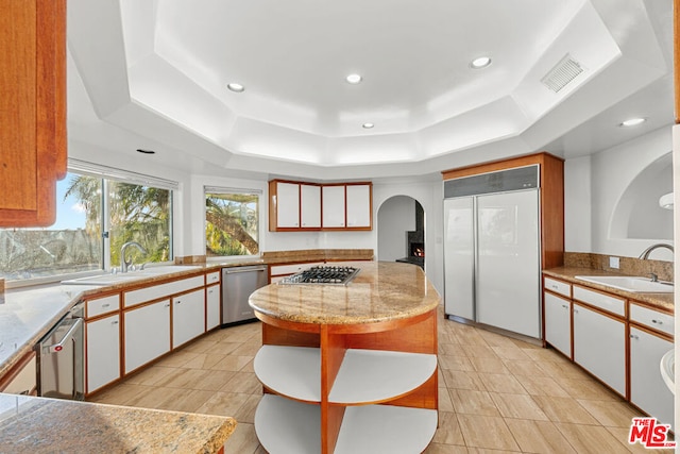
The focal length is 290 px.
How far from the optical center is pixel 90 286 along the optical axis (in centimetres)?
230

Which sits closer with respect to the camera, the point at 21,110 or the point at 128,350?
the point at 21,110

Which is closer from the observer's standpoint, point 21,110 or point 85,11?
point 21,110

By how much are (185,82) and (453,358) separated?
3.63m

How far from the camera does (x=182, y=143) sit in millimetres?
2855

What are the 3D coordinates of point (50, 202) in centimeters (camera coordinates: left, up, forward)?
(39, 3, 38)

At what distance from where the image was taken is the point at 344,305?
5.18ft

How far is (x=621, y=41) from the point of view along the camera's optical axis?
5.18 ft

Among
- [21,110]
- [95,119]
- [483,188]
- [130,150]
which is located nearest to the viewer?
[21,110]

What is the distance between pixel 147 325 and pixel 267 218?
235cm

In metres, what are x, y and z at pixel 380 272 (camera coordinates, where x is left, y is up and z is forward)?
(-0.39, -0.43, 2.73)

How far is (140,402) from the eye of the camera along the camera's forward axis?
2195 millimetres

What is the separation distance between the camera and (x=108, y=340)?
2314 millimetres

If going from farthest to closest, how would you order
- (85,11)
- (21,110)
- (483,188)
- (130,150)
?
(483,188) → (130,150) → (85,11) → (21,110)

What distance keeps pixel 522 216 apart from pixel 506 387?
1851 mm

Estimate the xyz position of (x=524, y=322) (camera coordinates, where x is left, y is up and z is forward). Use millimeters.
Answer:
(-2101, -1090, 3277)

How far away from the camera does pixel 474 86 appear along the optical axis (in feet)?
9.41

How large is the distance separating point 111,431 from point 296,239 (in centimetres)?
449

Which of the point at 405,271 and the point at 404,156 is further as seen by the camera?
the point at 404,156

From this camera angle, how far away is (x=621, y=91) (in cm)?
190

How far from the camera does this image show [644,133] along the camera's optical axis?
2566 mm

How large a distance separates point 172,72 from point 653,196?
4570mm

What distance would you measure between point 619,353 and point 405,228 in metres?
4.74
